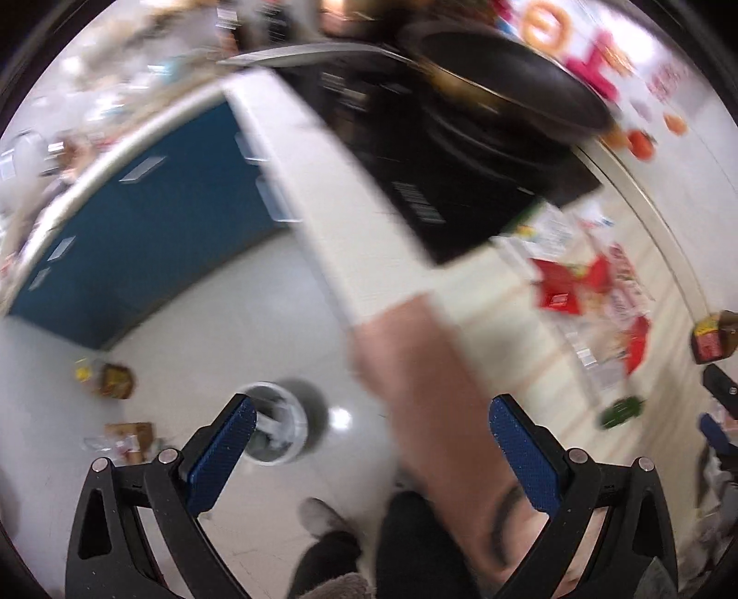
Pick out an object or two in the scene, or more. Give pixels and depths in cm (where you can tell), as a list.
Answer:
- white trash bin (277, 429): 84.2 cm
- pink mat (429, 383): 26.0 cm
- box (124, 434)
- wrappers (586, 290): 28.9 cm
- cooktop (443, 184): 33.0 cm

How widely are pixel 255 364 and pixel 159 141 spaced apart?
87.1 centimetres

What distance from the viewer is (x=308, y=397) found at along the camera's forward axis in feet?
3.289

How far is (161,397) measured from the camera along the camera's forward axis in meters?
0.991

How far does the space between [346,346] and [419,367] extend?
80.3 centimetres

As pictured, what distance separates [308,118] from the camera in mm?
387

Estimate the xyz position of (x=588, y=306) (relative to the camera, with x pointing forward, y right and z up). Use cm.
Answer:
(28.5, 27.7, 0.6)

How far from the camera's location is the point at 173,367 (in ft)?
3.385

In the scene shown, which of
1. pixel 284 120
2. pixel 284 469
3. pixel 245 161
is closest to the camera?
pixel 284 120

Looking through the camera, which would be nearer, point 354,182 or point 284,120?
point 354,182

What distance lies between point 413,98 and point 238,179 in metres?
0.677

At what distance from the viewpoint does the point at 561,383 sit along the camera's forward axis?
0.257 metres

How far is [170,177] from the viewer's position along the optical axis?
2.074 feet

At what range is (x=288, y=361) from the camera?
3.428 feet

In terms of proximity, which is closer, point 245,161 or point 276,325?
point 245,161

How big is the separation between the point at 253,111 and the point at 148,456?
4.279 ft

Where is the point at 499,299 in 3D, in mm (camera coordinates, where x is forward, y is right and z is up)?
(286, 139, 13)

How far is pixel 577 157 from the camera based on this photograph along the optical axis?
0.376 meters
